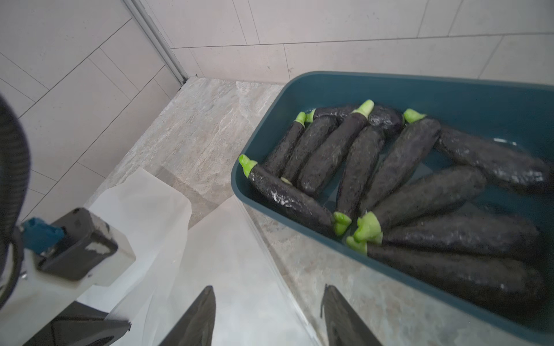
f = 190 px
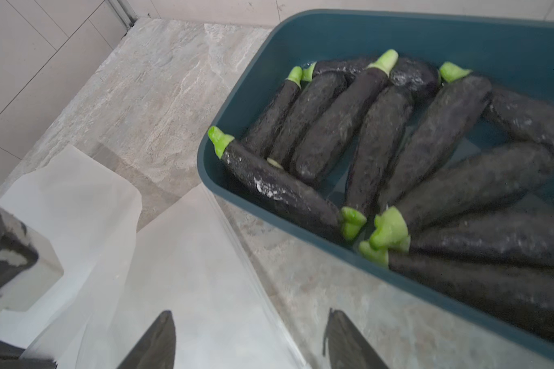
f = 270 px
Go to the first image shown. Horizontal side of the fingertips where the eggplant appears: right
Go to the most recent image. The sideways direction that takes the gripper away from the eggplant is left.
